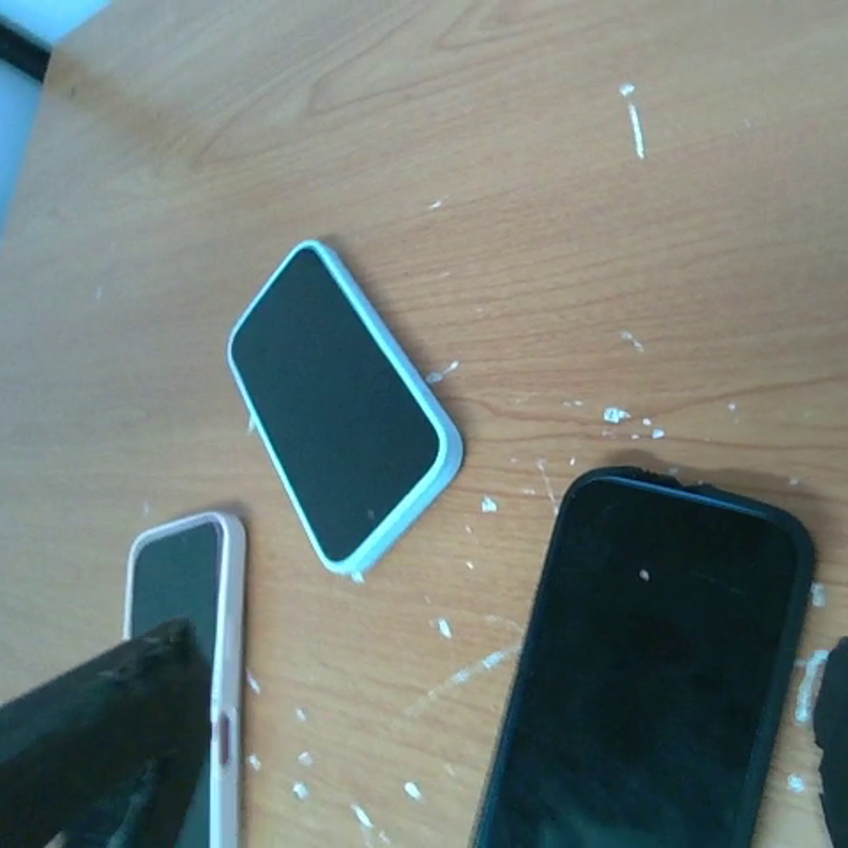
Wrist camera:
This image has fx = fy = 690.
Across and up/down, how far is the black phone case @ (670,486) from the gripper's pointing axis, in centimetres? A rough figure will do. right: 4cm; down: 4cm
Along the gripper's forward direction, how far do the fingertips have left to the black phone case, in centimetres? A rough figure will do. 10cm
